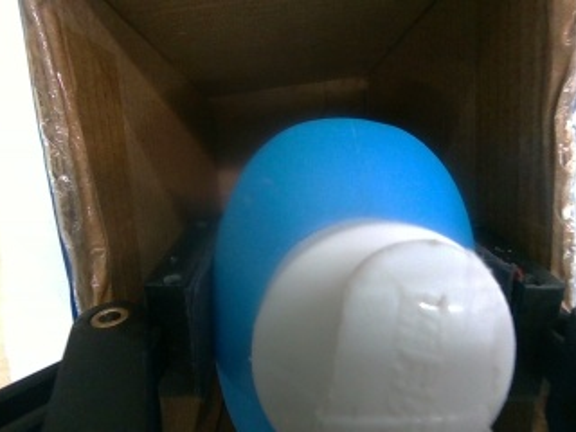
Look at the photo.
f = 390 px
Which is closer to where the photo was taken from, the round blue bottle @ column 337, row 189 or the spot at column 42, row 209?
=> The round blue bottle @ column 337, row 189
please estimate depth for the white cap @ column 382, row 332
I need it in cm. A rough figure will do. Write numbers in words.
=> Six centimetres
From the camera's point of view, is the spot at column 152, row 107 or the spot at column 513, row 225 farther away?
=> The spot at column 152, row 107
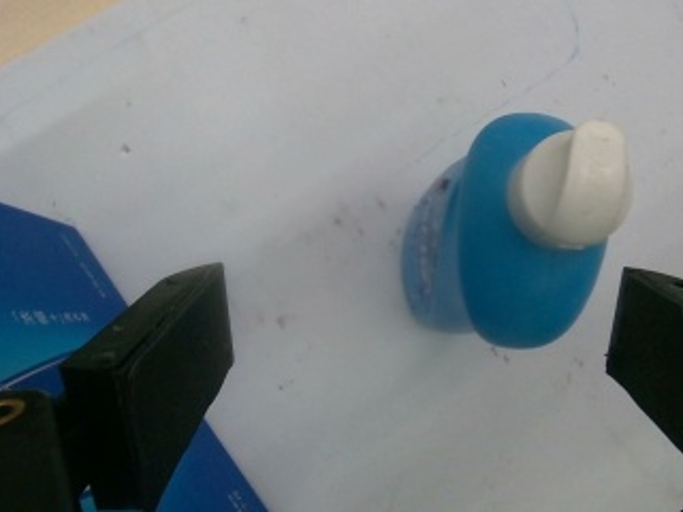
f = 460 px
Which is closer to where the photo was taken from, the white sheet @ column 291, row 161 or the white cap @ column 570, row 184?
=> The white cap
please estimate depth for the blue bottle @ column 500, row 242
I need it in cm. A rough figure will do. Write numbers in words.
=> Fourteen centimetres
